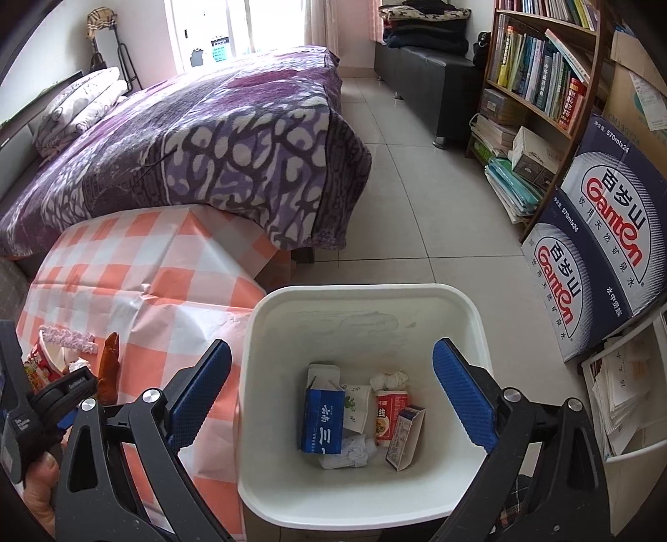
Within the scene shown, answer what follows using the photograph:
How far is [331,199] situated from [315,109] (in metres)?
0.150

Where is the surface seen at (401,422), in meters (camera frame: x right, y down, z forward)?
(0.106, 0.234, 0.345)

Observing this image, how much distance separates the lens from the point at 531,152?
48.5 cm

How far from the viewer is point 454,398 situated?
82 millimetres

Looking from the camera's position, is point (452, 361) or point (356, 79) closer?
point (452, 361)

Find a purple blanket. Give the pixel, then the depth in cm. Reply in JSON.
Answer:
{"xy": [209, 146], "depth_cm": 32.9}

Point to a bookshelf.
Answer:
[542,75]

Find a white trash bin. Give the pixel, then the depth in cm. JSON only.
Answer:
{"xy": [267, 334], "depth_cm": 24.4}

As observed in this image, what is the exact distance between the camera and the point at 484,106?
25.96 inches

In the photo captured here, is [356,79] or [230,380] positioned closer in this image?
[230,380]

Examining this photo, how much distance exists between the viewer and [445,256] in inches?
23.77

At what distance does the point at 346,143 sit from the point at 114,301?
409 millimetres

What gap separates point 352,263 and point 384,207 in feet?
0.738

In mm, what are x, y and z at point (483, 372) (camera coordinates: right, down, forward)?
(56, 37, 79)

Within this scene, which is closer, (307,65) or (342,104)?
(307,65)

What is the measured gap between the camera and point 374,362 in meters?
0.399

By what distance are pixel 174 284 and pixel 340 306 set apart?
19.7 centimetres

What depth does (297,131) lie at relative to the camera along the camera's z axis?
1.079 ft

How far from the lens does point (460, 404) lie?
7.7cm

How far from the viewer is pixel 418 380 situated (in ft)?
1.195
